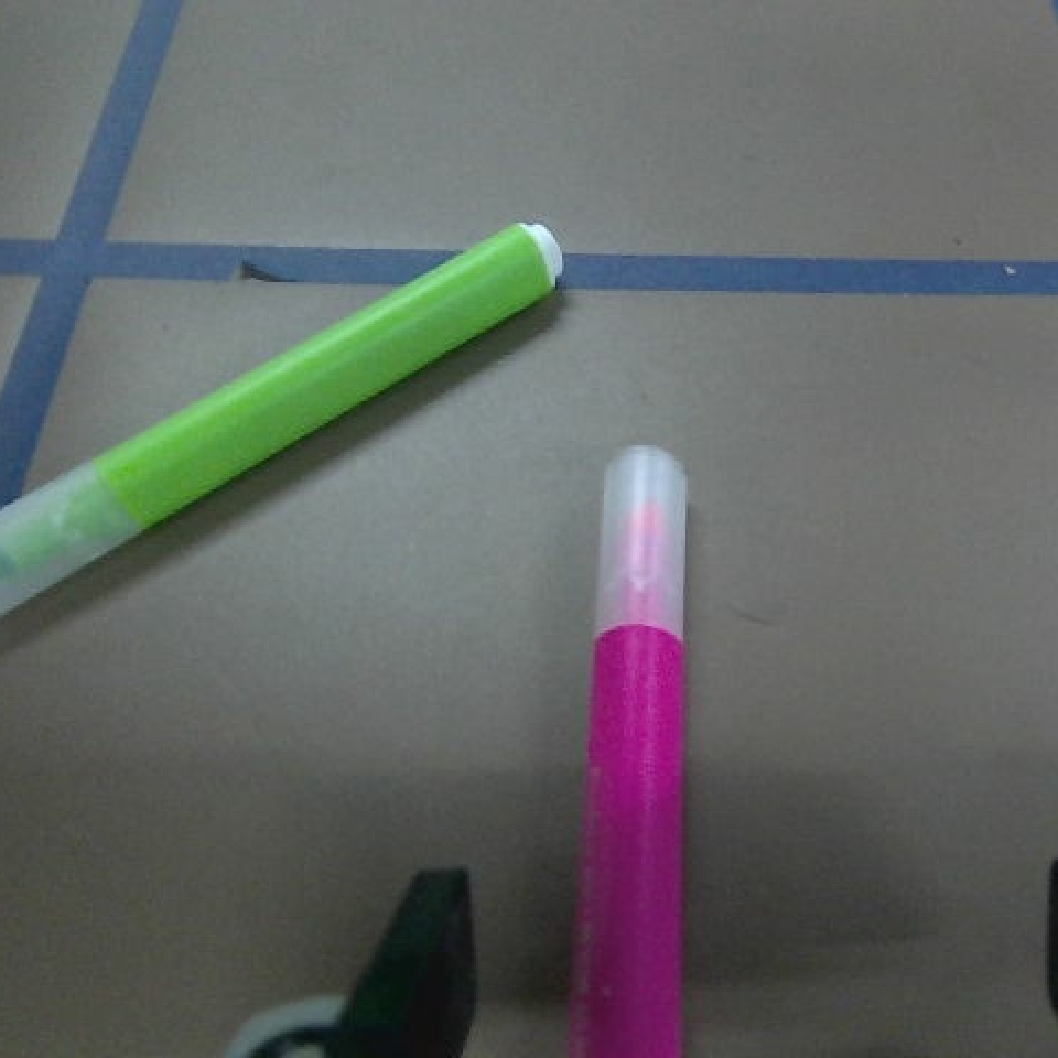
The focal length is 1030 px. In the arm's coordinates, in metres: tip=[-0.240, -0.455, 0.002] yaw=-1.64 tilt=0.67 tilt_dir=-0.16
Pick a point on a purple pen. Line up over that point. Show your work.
Purple pen: at (627, 1015)
Spot straight below the gripper: (751, 904)
Offset right in the image: about -0.020 m
Offset up in the image: about -0.017 m
Image right, in the arm's axes = (cos(yaw), sin(yaw)) = (cos(-1.64), sin(-1.64)) = (-0.069, -0.998)
Image up, in the arm's axes = (-sin(yaw), cos(yaw)) = (0.998, -0.069)
Move = offset right * image right + offset up * image up = -0.020 * (-0.069, -0.998) + (-0.017) * (0.998, -0.069) = (-0.016, 0.021) m
Target = tip + move = (-0.240, -0.455) + (-0.016, 0.021) = (-0.256, -0.434) m
Distance to move = sqrt((-0.016)^2 + 0.021^2) = 0.026 m
Already lined up (within 0.02 m)? 0.026 >= 0.02, so no
